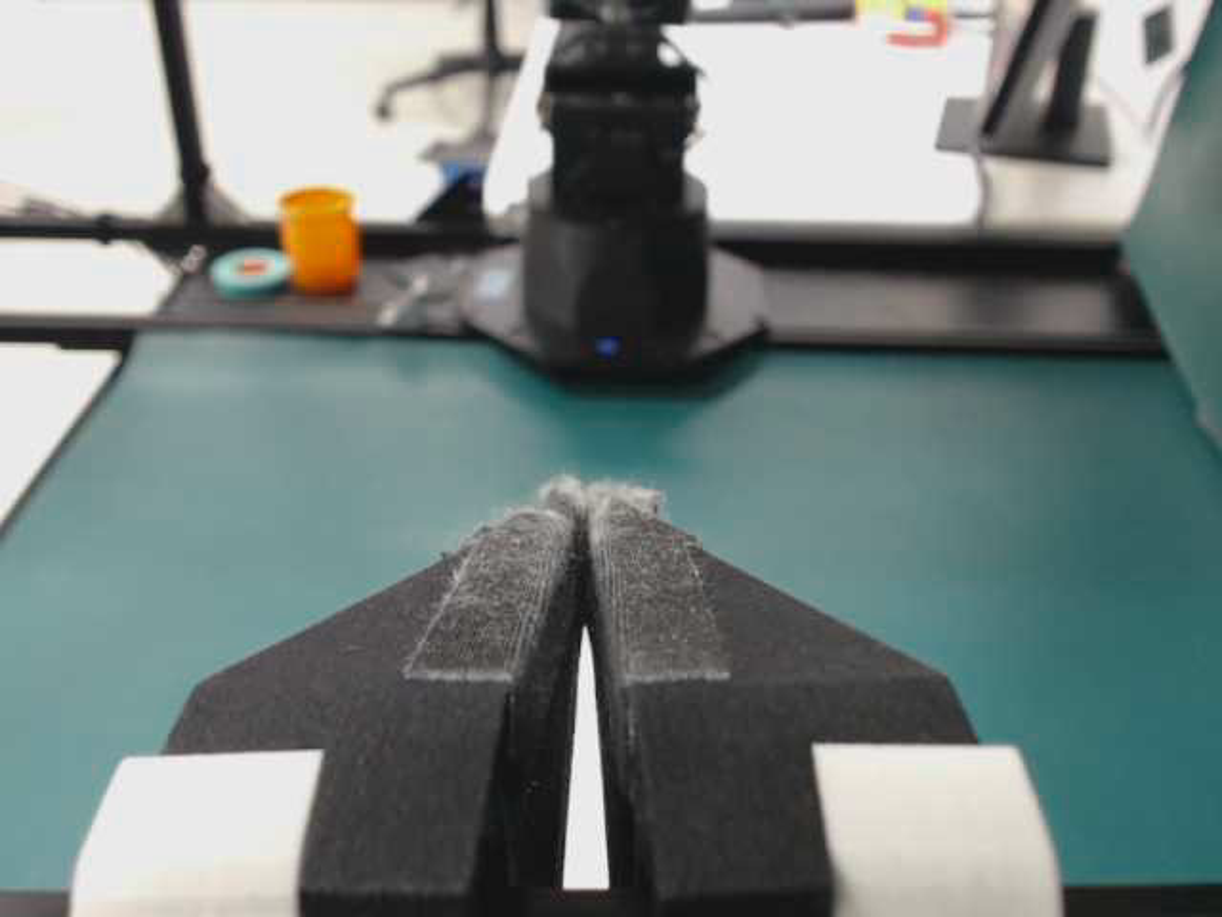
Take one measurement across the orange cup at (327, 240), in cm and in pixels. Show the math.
True size: about 5.5 cm
Endpoints: (281, 240), (359, 240)
Size in the image = 359 - 281 = 78 px
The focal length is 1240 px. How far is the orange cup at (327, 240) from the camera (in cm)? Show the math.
Distance from the camera = focal length * true size / size in the image = 1240 * 5.5 / 78 = 87.4 cm
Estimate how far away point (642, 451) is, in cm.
72.0
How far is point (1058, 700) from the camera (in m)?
0.549
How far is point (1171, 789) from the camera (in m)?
0.503
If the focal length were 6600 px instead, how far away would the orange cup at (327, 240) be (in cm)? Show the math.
Distance from the camera = focal length * true size / size in the image = 6600 * 5.5 / 78 = 465.4 cm
